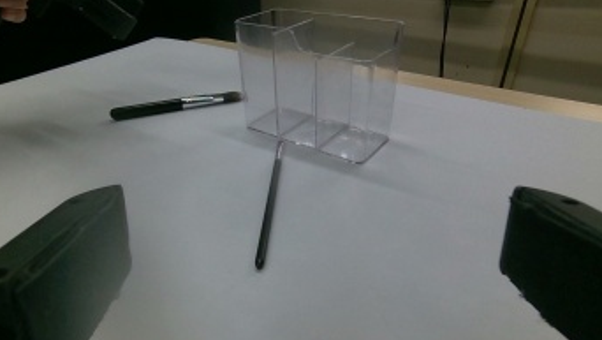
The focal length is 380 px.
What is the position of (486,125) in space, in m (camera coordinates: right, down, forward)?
(0.172, -0.041, 0.365)

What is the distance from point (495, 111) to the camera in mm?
388

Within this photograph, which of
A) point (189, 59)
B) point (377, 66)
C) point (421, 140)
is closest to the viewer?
point (377, 66)

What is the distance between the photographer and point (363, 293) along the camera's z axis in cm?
20.8

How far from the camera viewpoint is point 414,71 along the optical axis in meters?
1.536

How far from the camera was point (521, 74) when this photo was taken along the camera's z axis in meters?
1.376

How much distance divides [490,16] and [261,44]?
129.4cm

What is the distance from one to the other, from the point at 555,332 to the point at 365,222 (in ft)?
0.367

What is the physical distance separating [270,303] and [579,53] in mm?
1458

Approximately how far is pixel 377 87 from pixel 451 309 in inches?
6.33

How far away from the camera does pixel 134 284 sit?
0.213m

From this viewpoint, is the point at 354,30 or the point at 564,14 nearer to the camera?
the point at 354,30

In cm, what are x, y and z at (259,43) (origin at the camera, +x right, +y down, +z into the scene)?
(-3.4, -10.3, 30.9)

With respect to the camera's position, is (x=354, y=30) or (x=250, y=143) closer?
(x=354, y=30)

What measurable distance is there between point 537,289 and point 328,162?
9.47 inches

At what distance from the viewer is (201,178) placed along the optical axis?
0.984 ft

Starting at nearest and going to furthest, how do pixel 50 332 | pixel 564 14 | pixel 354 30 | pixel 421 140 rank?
pixel 50 332 → pixel 354 30 → pixel 421 140 → pixel 564 14

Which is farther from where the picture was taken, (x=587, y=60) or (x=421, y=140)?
(x=587, y=60)

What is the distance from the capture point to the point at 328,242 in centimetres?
24.0

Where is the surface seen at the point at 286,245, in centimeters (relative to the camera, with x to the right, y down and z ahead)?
(-1.0, 4.7, 23.7)

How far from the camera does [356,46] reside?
32.2cm

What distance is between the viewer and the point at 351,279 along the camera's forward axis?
0.215m

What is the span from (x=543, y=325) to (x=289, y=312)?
123 mm
